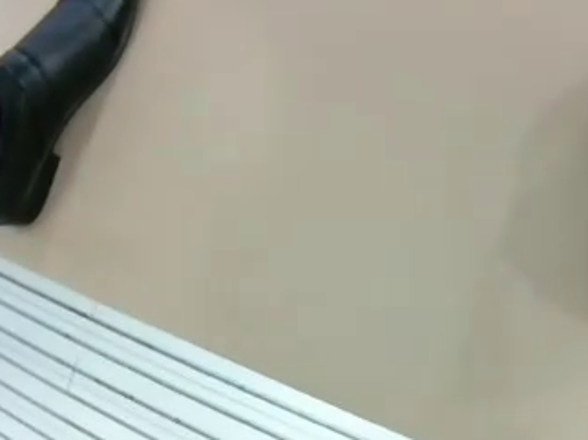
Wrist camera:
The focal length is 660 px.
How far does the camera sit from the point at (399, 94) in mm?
487 mm

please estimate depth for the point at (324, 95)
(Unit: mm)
506 mm

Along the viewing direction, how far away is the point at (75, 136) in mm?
579 mm

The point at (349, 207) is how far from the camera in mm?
486 mm

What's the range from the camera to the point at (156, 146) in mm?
548 mm

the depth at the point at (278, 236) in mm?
501 mm

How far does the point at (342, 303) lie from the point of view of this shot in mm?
478 mm

